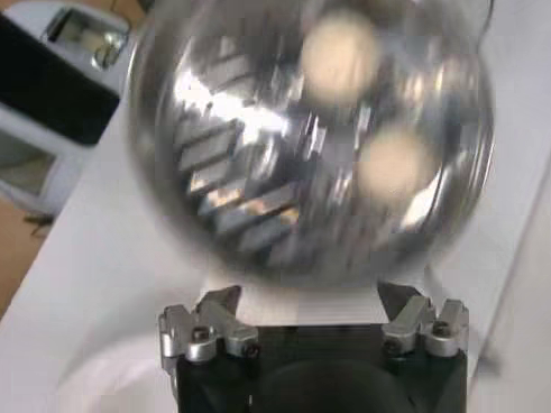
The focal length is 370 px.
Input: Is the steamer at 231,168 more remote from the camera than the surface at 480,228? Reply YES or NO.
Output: NO
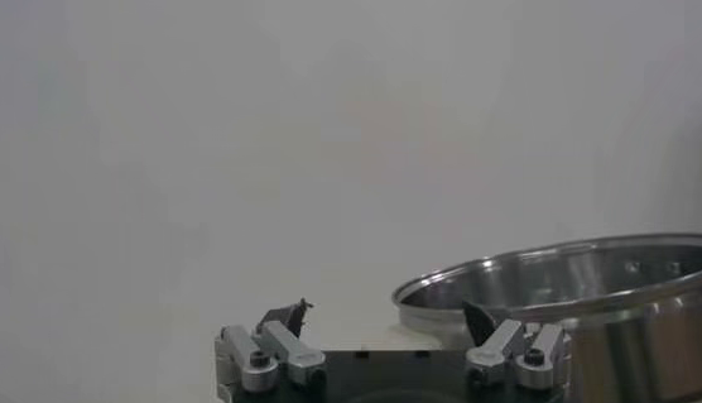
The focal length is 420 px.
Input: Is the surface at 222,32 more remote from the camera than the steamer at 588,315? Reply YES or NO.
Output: YES
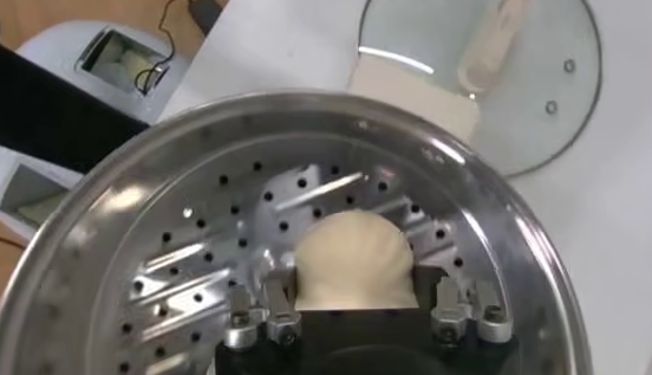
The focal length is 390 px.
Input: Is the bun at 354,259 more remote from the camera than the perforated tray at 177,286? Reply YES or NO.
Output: NO
